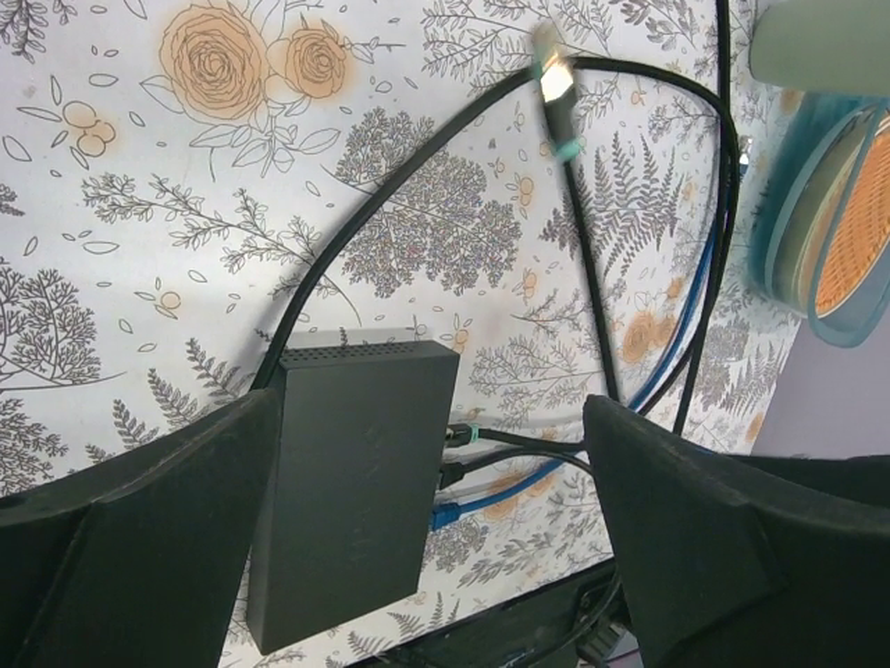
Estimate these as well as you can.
<question>I want to add a text label beside the loose plug seen at <556, 86> on its side facing the gripper. Should it go to the left or right of the loose plug seen at <556, 86>?</question>
<answer>left</answer>
<question>If this photo were rotated 90 degrees counterclockwise, would the switch seen at <355, 487> be below or above the loose plug seen at <556, 86>?</question>
<answer>below</answer>
